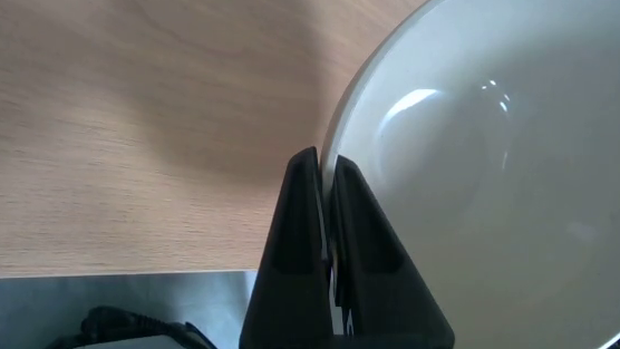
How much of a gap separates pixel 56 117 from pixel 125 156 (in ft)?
0.10

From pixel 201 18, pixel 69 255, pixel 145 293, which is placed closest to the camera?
pixel 69 255

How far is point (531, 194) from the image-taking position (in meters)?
0.18

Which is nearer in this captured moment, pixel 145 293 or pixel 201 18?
pixel 201 18

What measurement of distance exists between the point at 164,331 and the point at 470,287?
2.477 feet

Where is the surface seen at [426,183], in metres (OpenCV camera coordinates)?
(0.054, 0.004, 0.171)

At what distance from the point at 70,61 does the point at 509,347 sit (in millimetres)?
227

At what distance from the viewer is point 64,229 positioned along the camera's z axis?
0.450 ft

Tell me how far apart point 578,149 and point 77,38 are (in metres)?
0.23

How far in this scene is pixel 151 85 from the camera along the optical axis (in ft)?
0.55

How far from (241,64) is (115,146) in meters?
0.09

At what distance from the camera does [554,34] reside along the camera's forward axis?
14.4 cm

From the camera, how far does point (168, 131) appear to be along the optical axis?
0.17m

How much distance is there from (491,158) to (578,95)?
0.04 metres

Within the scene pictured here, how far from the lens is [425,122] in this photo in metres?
0.16

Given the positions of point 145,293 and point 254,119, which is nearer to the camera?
point 254,119

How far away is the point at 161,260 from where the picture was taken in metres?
0.16

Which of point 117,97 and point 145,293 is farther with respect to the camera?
point 145,293

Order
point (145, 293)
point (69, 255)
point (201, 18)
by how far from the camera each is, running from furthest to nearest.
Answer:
point (145, 293) > point (201, 18) > point (69, 255)

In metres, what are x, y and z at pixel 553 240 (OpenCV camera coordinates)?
(0.117, 0.032, 0.176)

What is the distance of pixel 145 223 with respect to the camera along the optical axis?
15.9cm

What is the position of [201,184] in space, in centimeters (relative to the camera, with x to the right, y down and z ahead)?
(-5.5, 0.5, 18.1)

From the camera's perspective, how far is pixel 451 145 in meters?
0.17
